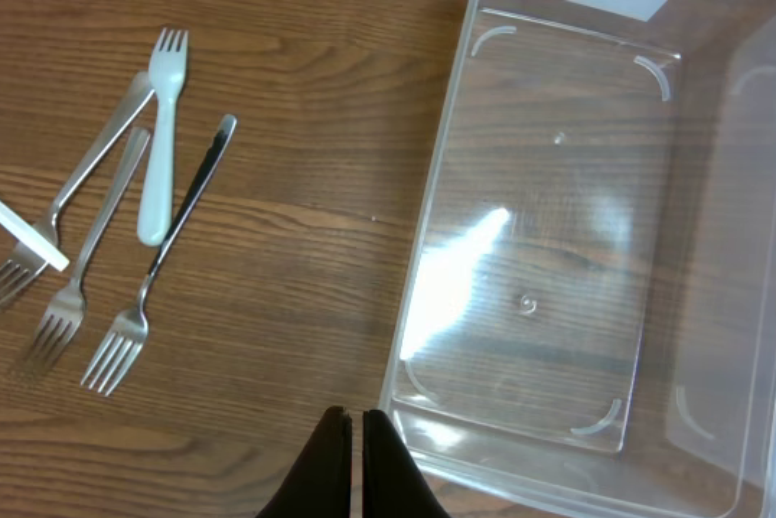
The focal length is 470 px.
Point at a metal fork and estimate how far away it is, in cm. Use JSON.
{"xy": [62, 318], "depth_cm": 30.8}
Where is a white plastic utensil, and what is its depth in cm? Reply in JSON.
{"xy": [169, 56], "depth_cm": 32.6}
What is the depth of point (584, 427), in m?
0.306
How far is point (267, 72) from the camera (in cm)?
33.5
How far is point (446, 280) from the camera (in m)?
0.317
